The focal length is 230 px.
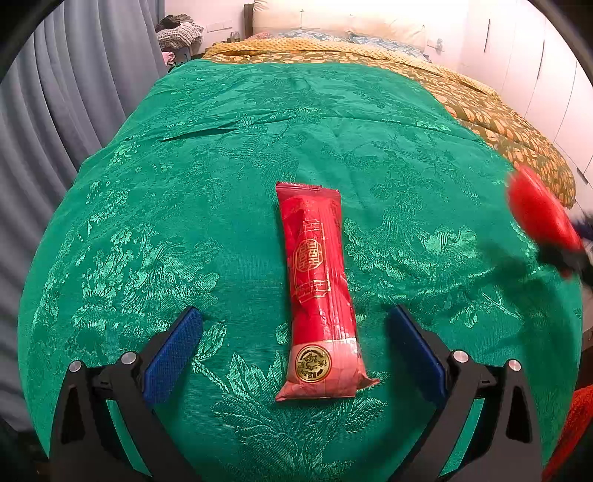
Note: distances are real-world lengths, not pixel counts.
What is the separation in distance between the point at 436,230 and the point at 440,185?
6.7cm

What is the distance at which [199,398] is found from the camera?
0.272ft

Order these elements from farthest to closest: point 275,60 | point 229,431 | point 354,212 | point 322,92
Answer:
1. point 275,60
2. point 322,92
3. point 354,212
4. point 229,431

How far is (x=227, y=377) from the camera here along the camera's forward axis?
9.0cm

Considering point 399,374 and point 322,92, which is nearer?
point 399,374

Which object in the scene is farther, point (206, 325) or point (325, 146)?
point (325, 146)

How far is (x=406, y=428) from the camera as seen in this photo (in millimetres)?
72

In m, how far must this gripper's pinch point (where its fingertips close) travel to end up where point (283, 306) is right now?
0.02

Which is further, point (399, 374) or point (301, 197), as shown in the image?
point (301, 197)

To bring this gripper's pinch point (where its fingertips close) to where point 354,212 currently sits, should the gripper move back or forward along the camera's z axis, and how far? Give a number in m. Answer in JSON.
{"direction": "forward", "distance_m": 0.020}

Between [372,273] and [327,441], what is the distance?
9.2 cm

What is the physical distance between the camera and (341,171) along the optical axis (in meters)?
0.18

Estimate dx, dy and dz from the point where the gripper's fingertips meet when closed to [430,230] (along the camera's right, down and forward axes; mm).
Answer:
(97, -47, 13)

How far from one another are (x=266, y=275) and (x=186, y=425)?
92 millimetres

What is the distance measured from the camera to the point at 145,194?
16.6cm

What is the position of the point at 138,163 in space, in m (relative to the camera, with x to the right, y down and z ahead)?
(-0.176, -0.094, 0.195)

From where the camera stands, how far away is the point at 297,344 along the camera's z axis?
8.4cm

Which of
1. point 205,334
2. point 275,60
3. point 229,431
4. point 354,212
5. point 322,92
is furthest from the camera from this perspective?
point 275,60

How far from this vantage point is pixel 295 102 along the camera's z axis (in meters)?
0.28

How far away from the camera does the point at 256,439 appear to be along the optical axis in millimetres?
73

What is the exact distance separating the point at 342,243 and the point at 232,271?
66mm

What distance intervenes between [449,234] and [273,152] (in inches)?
6.44

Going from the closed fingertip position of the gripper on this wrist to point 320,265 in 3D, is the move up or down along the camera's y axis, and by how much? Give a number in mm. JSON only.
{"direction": "up", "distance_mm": 27}

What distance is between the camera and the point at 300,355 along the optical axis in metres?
0.08

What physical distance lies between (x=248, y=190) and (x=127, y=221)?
0.11 m

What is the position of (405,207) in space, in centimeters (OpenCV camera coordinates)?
(8.3, -3.1, 15.6)

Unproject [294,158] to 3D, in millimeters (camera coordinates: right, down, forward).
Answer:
(-2, -78, 188)
